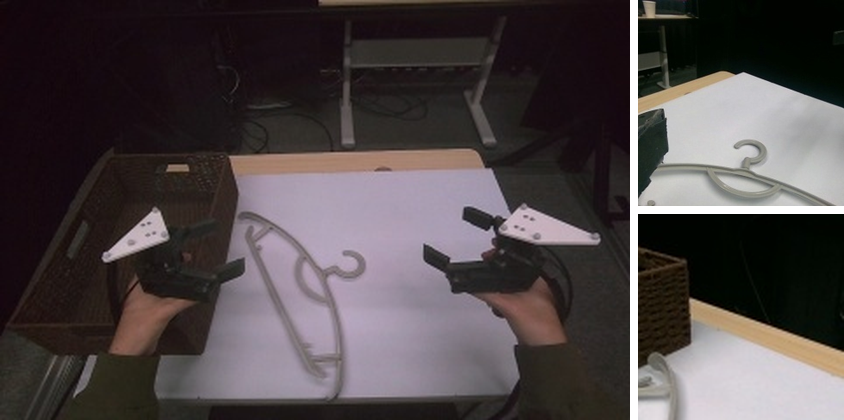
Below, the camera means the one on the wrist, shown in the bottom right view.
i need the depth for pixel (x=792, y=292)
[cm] 172.2 cm
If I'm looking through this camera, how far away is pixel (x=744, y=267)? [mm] 1677 mm
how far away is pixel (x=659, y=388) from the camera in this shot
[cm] 48.1 cm
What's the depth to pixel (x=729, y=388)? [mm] 489 mm
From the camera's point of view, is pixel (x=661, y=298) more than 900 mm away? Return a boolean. false
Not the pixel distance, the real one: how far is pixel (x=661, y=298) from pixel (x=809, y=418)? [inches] 9.6 in
